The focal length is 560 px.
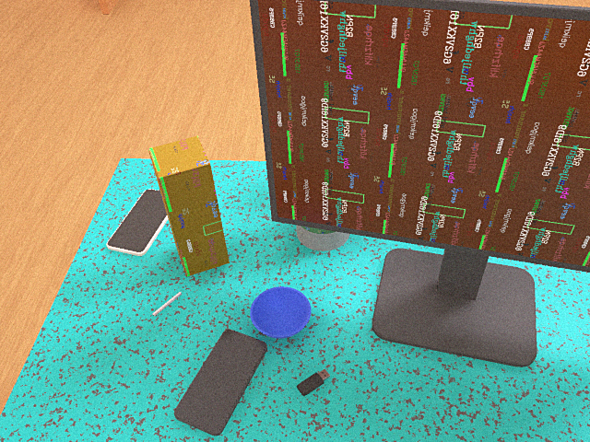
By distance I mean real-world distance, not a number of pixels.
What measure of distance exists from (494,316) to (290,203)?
0.326 metres

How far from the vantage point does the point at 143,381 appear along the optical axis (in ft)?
2.466

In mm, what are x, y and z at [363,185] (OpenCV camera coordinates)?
(85, -44, 696)

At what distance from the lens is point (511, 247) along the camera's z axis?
705 millimetres

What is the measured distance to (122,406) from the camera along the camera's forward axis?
728 mm

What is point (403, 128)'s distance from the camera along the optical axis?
24.50 inches

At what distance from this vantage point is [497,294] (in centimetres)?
81.5

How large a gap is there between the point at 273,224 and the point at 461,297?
1.064 feet

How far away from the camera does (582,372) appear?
734 mm

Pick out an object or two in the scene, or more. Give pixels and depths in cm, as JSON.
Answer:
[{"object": "monitor", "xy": [434, 152], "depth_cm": 63.4}, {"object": "bowl", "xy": [280, 312], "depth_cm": 81.6}, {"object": "plug", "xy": [312, 382], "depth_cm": 73.1}, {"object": "phone", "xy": [220, 382], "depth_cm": 73.7}]

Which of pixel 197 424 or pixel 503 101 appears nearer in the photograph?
pixel 503 101

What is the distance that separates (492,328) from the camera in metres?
0.775

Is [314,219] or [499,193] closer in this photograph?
[499,193]

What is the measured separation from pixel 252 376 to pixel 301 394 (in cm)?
7.0

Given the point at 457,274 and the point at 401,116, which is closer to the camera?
the point at 401,116

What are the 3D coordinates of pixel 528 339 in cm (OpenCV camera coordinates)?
(31.5, 16.0, 76.1)

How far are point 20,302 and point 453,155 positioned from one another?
1672 mm

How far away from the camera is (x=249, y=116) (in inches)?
100.30
